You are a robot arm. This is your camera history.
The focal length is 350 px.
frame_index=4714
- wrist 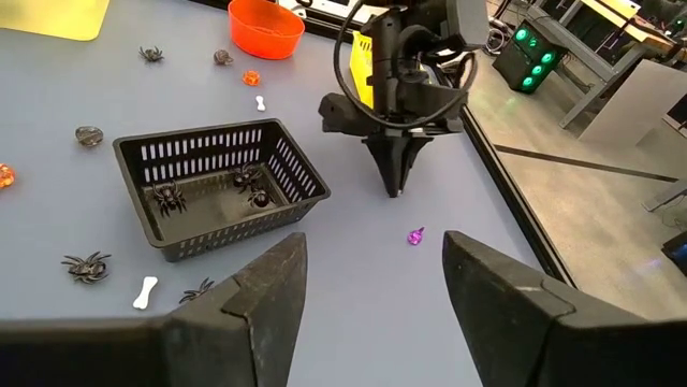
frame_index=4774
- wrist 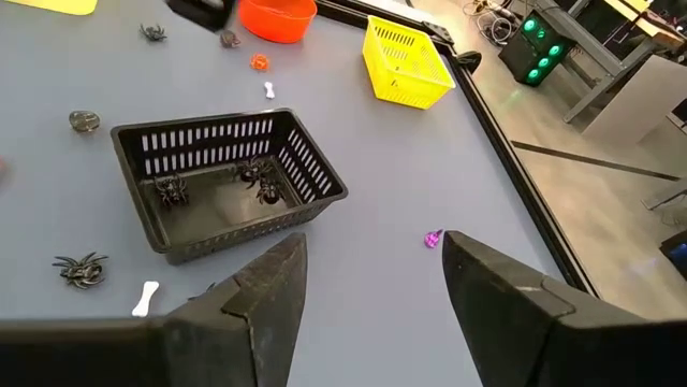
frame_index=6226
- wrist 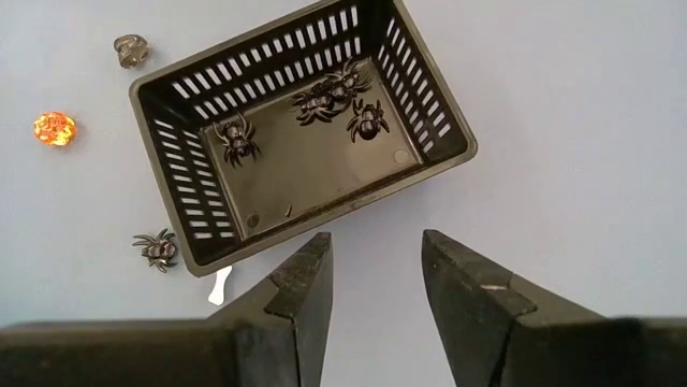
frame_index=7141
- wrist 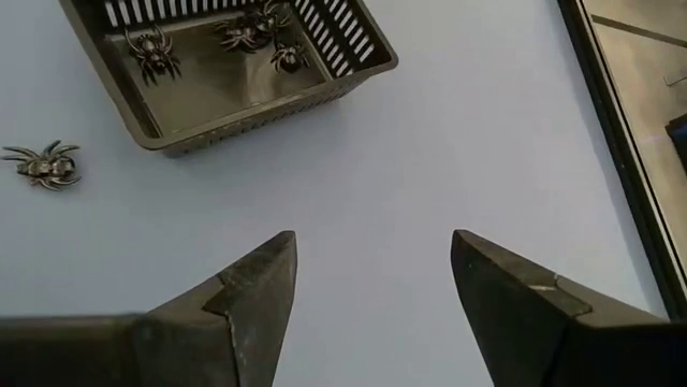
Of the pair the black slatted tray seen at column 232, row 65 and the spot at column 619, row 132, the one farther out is the spot at column 619, row 132.
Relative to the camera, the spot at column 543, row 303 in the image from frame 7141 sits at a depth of 0.065 metres.
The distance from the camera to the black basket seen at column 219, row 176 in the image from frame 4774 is 0.326 metres.
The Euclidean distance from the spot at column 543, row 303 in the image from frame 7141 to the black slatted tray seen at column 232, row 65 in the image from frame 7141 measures 0.227 metres.
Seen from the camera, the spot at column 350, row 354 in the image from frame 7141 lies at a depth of 0.206 metres.
